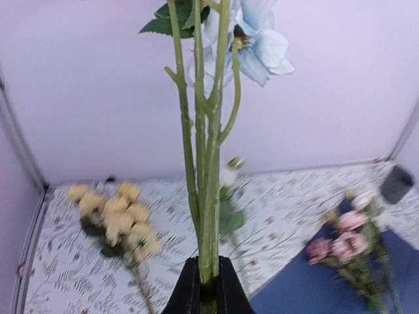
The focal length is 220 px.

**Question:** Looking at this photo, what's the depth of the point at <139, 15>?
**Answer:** 0.309 metres.

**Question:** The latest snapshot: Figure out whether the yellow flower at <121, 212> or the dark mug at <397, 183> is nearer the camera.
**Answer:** The yellow flower.

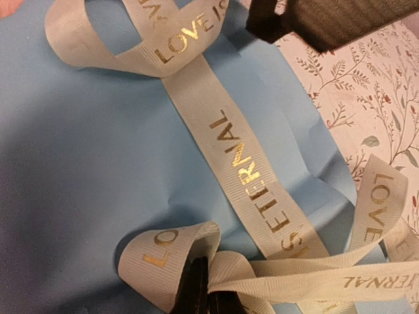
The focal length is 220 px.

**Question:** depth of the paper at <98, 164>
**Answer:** 0.086 metres.

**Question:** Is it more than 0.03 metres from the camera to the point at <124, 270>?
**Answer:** Yes.

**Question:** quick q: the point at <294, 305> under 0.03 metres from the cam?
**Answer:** No.

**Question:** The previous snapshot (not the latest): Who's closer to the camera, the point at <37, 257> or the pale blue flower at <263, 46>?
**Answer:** The pale blue flower at <263, 46>.

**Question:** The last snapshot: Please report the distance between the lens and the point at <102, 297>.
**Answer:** 0.071 metres.

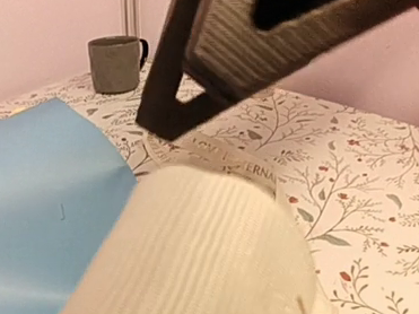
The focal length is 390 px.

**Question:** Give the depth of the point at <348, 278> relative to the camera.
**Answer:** 0.272 metres.

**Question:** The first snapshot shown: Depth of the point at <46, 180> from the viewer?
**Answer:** 0.481 metres.

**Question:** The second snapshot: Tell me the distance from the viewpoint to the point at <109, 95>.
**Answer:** 0.095 metres.

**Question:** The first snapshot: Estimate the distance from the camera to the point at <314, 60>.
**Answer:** 0.412 metres.

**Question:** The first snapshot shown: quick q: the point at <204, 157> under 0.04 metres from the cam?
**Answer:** No.

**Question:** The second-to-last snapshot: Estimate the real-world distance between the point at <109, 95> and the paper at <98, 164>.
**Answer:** 0.032 metres.

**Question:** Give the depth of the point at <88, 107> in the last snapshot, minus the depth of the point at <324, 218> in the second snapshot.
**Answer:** 0.498 metres.

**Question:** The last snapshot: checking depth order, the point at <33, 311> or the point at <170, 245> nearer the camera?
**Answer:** The point at <170, 245>.

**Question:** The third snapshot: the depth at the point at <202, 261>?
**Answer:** 0.065 metres.

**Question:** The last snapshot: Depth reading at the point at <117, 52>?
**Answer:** 0.607 metres.

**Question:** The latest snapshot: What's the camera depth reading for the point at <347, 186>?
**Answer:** 0.391 metres.

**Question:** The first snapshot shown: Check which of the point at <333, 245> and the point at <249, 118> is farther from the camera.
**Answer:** The point at <249, 118>.

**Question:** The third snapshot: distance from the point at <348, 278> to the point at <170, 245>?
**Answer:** 0.247 metres.

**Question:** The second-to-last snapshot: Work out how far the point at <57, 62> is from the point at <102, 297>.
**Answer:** 0.115 metres.

